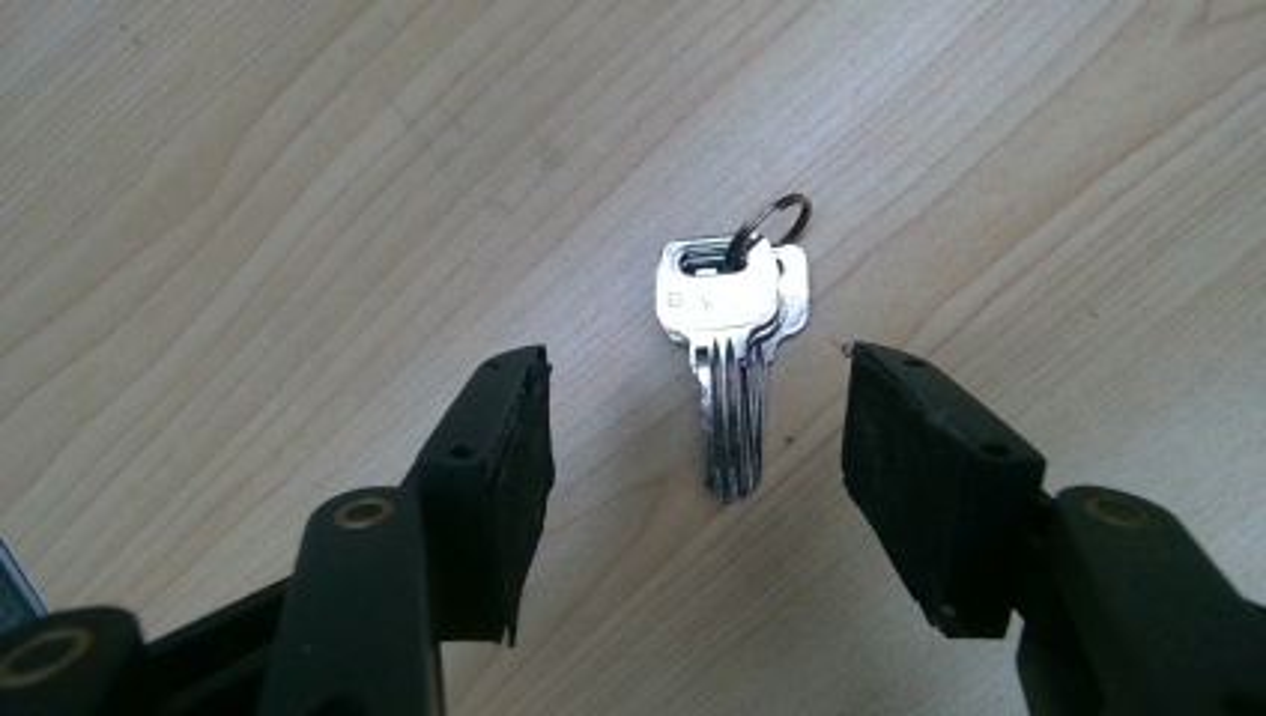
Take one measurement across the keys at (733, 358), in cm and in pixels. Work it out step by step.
Real size ~ 5.4 cm
Endpoints: (733, 234), (733, 499)
Size in pixels = 499 - 234 = 265 px
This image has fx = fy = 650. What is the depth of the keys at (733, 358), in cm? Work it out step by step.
Distance from the camera = focal length * real size / size in pixels = 650 * 5.4 / 265 = 13.2 cm
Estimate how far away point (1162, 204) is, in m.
0.125
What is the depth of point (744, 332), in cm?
12.9
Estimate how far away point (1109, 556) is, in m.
0.060
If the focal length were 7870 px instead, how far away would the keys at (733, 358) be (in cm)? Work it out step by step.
Distance from the camera = focal length * real size / size in pixels = 7870 * 5.4 / 265 = 160.4 cm
